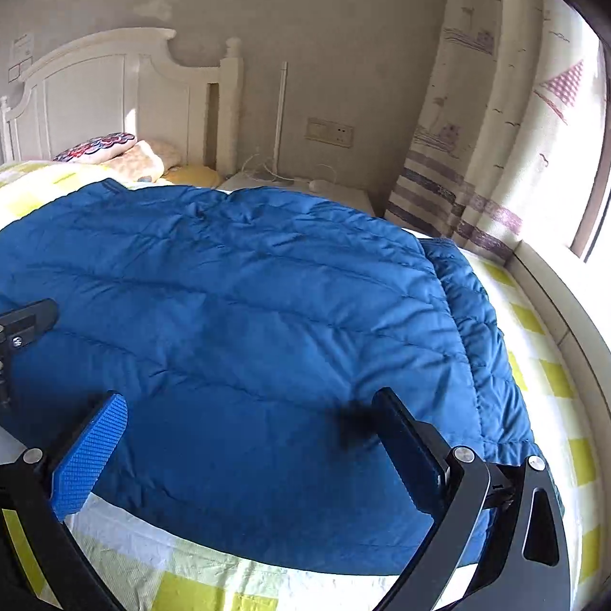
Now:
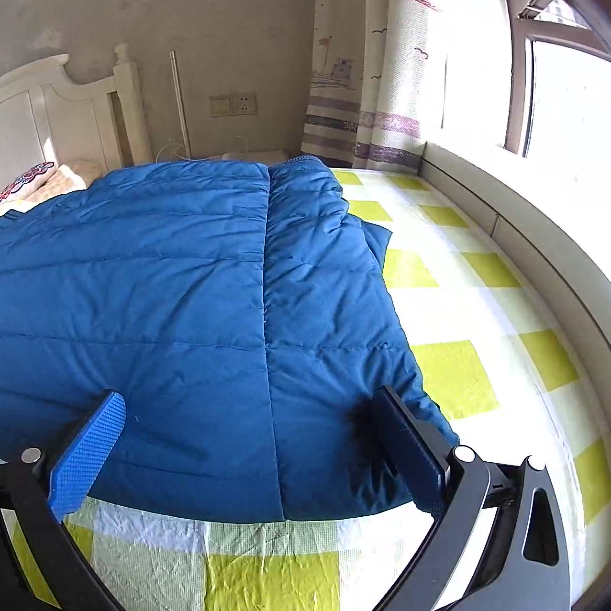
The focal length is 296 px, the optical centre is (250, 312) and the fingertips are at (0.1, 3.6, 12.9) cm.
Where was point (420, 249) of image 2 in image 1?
[515, 352]
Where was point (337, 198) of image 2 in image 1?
[489, 304]
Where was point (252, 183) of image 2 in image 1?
[425, 265]
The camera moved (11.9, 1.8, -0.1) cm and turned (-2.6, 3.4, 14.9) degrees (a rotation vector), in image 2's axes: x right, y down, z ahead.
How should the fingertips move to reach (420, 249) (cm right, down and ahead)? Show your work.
In image 1: (515, 352)
Lens distortion: too large to triangulate
Estimated depth ≈ 24.3 cm
Right of the camera ≈ 16.0 cm
Down from the camera ≈ -5.9 cm
From the fingertips = (right, down, depth) − fingertips = (16.0, -5.9, 24.3) − (0.1, 3.6, 12.9) = (15.9, -9.5, 11.4) cm
Would closing now pinch that exact spot? no
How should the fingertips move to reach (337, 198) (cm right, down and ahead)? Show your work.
In image 1: (489, 304)
Lens distortion: too large to triangulate
Estimated depth ≈ 20.3 cm
Right of the camera ≈ 6.5 cm
Down from the camera ≈ -8.5 cm
From the fingertips = (right, down, depth) − fingertips = (6.5, -8.5, 20.3) − (0.1, 3.6, 12.9) = (6.4, -12.1, 7.4) cm
Would closing now pinch that exact spot? no
